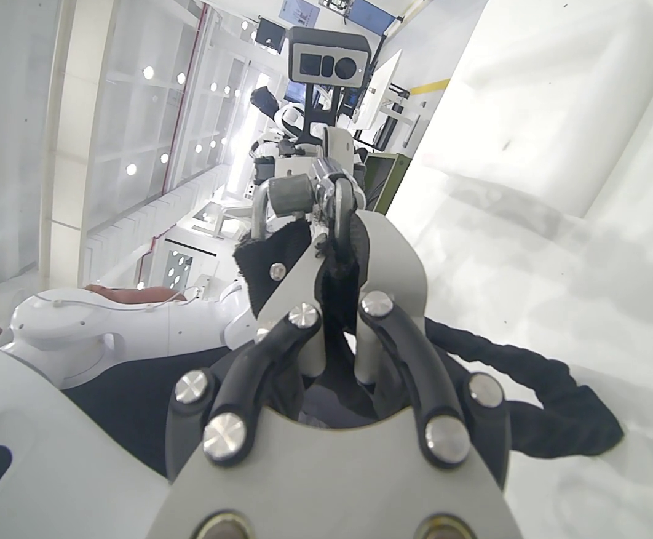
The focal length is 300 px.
How much distance separates the camera from pixel x=98, y=111? That's 3.12 metres.
How much distance separates the camera from the lock at x=289, y=194? That's 0.13 metres.
How much distance separates the camera from pixel x=259, y=67? That's 4.97 metres.
How much distance separates the camera from pixel x=193, y=277? That's 5.41 metres.
How much distance separates the camera from pixel x=554, y=138? That's 0.23 metres.
How much distance separates the camera from pixel x=565, y=260? That's 0.23 metres.
How much more depth does pixel x=206, y=229 have than pixel x=310, y=291? Approximately 5.31 metres.
